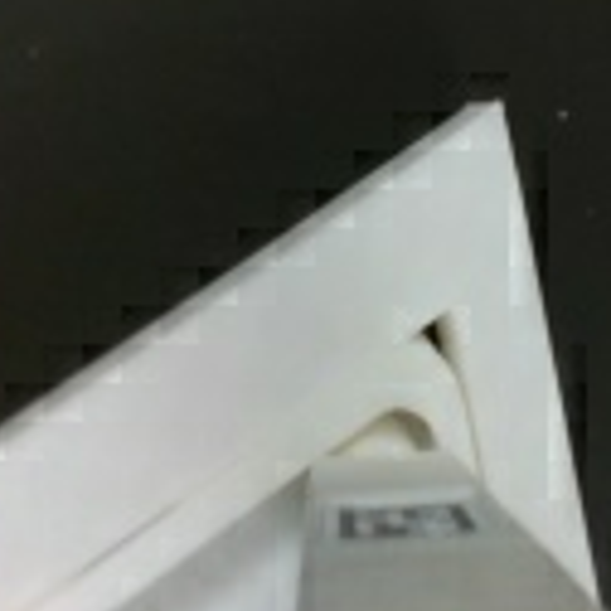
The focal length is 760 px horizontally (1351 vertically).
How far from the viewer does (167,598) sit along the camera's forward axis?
197 mm

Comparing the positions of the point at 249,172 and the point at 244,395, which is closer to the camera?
the point at 244,395

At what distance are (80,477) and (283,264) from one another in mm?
49

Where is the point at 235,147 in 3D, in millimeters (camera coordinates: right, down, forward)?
(-17, -22, 192)

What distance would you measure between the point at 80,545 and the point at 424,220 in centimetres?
8.3

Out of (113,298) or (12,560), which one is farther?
(113,298)

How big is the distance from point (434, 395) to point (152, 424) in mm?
61

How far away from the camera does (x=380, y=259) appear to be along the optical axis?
0.166m

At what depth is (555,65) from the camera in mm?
193

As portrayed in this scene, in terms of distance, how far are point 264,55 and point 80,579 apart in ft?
0.261

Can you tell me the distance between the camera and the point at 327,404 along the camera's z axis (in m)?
0.169

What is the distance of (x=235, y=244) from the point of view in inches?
7.60

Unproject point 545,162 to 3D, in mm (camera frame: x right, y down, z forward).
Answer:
(63, -21, 195)

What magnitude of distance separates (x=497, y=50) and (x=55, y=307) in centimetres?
11.4

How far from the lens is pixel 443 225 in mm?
166

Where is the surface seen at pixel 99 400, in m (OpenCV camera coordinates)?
(-0.043, 0.011, 0.166)

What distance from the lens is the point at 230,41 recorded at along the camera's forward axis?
0.623 ft

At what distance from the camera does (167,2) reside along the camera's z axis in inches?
7.43

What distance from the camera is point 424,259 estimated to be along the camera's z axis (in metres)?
0.167

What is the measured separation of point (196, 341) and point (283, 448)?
0.023 metres
